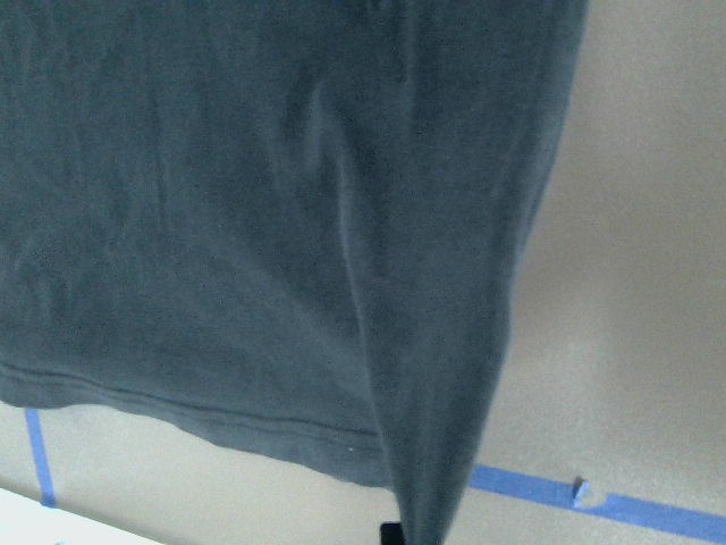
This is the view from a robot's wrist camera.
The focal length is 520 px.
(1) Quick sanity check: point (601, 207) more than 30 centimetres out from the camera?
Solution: no
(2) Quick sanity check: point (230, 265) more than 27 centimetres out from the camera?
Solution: no
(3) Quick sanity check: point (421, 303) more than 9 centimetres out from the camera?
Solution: yes
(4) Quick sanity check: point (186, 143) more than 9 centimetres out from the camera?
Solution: yes
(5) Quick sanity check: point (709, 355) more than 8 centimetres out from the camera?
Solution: yes
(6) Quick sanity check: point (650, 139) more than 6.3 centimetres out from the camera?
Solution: yes
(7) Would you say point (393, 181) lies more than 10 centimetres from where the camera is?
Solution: yes
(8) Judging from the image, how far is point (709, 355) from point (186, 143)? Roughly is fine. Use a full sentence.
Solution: The distance from point (709, 355) to point (186, 143) is 19 centimetres.
